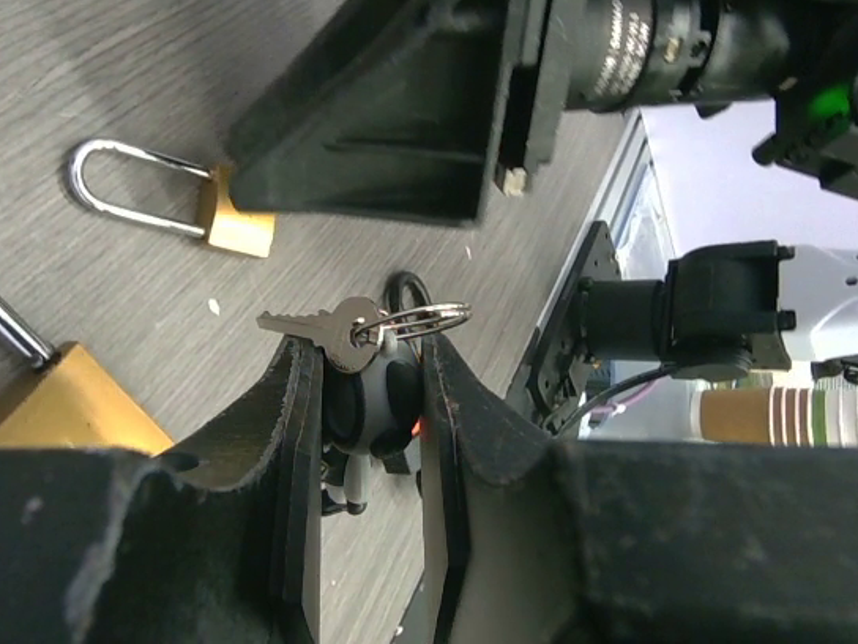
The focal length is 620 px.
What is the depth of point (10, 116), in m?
0.173
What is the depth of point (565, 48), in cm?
17.7
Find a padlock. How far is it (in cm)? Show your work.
Pixel: (231, 229)
Edges: (68, 171), (274, 219)
Apparent span = sqrt((274 - 68)**2 + (219 - 171)**2) = 212 px
Physical span ~ 7.0 cm
Depth = focal length * physical span / apparent span = 620 * 7.0 / 212 = 20.5 cm
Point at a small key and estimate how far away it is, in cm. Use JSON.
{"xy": [328, 329], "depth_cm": 12.7}
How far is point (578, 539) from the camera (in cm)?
4.2
